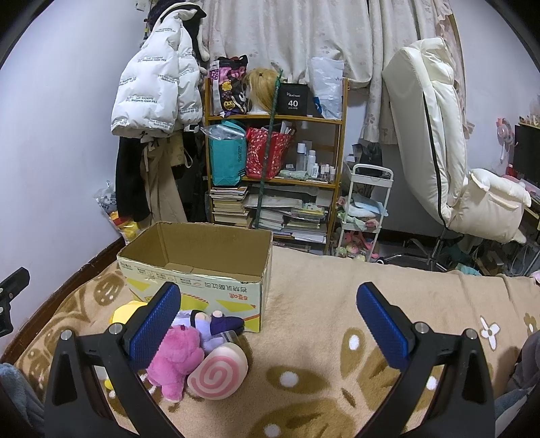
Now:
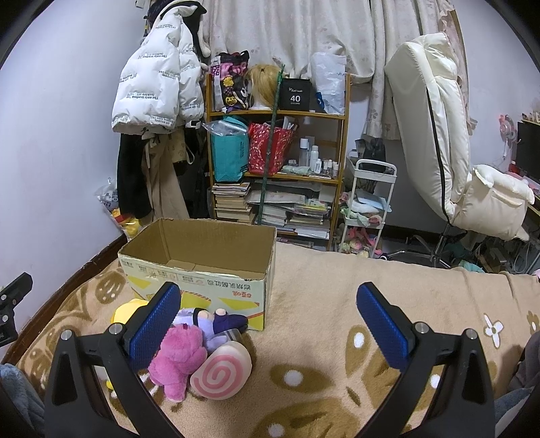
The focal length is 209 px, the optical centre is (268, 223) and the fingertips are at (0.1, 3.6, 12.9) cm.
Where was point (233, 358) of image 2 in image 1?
[230, 359]
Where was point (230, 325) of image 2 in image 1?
[227, 327]
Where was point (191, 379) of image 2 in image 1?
[189, 380]
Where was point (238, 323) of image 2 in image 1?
[234, 325]
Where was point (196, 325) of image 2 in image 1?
[193, 327]
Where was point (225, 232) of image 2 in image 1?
[223, 235]
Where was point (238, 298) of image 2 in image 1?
[235, 300]
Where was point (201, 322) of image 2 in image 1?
[198, 324]
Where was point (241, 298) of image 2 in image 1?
[238, 300]
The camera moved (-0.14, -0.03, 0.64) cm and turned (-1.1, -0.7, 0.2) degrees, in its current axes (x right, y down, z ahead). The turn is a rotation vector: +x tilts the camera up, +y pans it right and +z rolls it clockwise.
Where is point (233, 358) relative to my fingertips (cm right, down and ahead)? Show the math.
Match in image 1: (230, 359)
Lens distortion: too large to triangulate
Estimated depth ≈ 19.8 cm
Right of the camera ≈ -4.0 cm
Down from the camera ≈ 15.2 cm
Offset = (right, down, depth) - fingertips = (-4.0, 15.2, 19.8) - (0.1, 3.6, 12.9) = (-4.1, 11.6, 6.9) cm
If I closed now, would that point be between the fingertips? no
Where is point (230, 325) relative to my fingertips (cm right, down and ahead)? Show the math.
Match in image 1: (227, 327)
Lens distortion: too large to triangulate
Estimated depth ≈ 25.6 cm
Right of the camera ≈ -5.2 cm
Down from the camera ≈ 13.8 cm
Offset = (right, down, depth) - fingertips = (-5.2, 13.8, 25.6) - (0.1, 3.6, 12.9) = (-5.3, 10.2, 12.7) cm
If I closed now, would that point be between the fingertips? no
